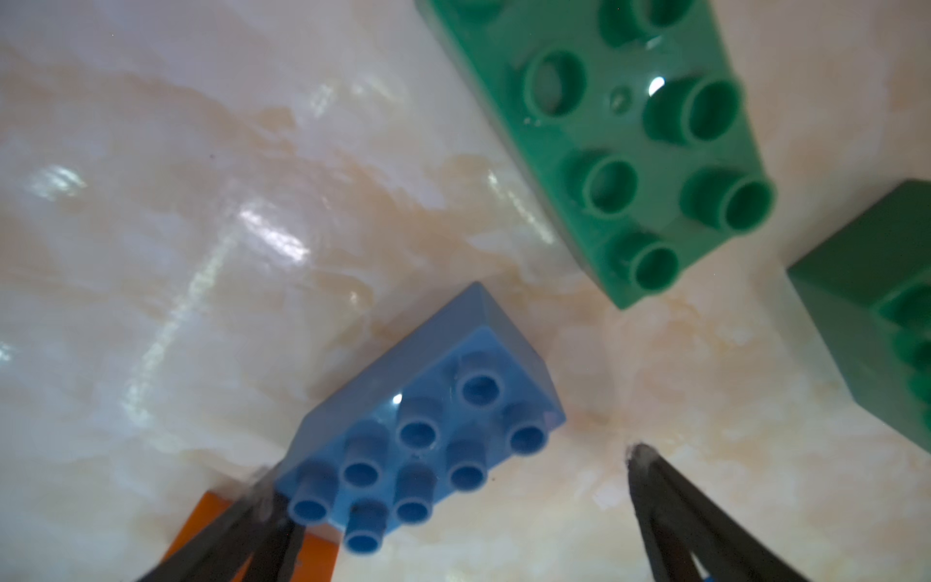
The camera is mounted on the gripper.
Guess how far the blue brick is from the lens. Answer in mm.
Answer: 77 mm
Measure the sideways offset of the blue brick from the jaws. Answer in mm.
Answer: left 16 mm
